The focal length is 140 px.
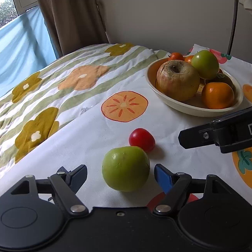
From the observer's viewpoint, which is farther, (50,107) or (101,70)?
(101,70)

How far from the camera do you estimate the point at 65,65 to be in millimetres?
903

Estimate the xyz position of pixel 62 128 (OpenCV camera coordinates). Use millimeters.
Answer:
(-118, 5, 251)

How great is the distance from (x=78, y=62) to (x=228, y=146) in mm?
1014

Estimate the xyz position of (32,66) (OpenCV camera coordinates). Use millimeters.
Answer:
(-913, -606, 1127)

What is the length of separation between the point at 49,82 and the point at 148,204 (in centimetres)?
89.4

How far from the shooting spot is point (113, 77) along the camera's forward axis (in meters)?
0.705

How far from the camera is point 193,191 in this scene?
89mm

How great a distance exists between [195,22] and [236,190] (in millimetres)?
939

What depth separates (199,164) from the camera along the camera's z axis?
17.1 cm

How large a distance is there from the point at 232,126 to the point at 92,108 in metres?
0.241

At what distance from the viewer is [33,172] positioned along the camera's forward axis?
194 millimetres

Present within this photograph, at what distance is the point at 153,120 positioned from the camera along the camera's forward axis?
0.232 metres

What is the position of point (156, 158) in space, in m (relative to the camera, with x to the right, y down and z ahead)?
(0.041, 0.043, 0.187)

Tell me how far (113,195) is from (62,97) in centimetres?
60.8

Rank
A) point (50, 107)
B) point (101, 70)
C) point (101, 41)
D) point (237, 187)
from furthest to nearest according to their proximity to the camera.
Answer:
1. point (101, 41)
2. point (101, 70)
3. point (50, 107)
4. point (237, 187)

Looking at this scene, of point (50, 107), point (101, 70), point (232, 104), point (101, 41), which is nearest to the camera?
point (232, 104)

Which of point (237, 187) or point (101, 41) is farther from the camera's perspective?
point (101, 41)

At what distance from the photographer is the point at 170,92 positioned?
217 mm

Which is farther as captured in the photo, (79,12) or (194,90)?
(79,12)

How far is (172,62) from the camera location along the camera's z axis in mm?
219

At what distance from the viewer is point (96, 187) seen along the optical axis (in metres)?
0.170
